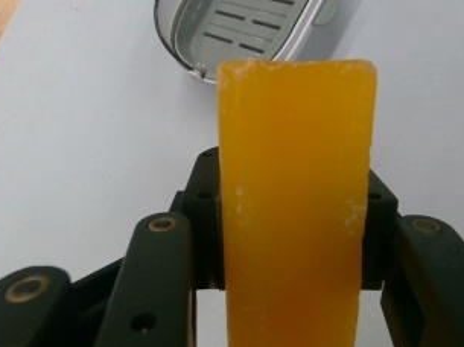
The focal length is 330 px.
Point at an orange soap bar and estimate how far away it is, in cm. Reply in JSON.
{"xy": [295, 107], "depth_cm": 6.9}
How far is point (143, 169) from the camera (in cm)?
25.0
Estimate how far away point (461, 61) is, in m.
0.21
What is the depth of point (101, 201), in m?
0.26
